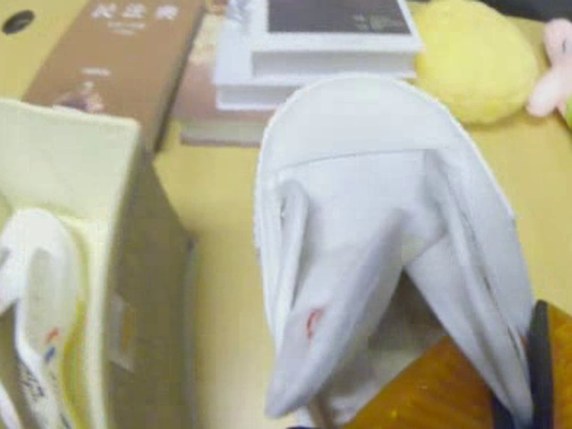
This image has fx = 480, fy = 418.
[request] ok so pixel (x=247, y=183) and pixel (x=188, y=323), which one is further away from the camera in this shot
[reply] Between pixel (x=247, y=183) and pixel (x=188, y=323), the object deeper in the scene is pixel (x=247, y=183).
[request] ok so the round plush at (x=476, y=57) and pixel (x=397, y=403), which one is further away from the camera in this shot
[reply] Between the round plush at (x=476, y=57) and pixel (x=397, y=403), the object deeper in the scene is the round plush at (x=476, y=57).
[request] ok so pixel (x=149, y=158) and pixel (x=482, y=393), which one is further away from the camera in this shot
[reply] Between pixel (x=149, y=158) and pixel (x=482, y=393), the object deeper in the scene is pixel (x=149, y=158).
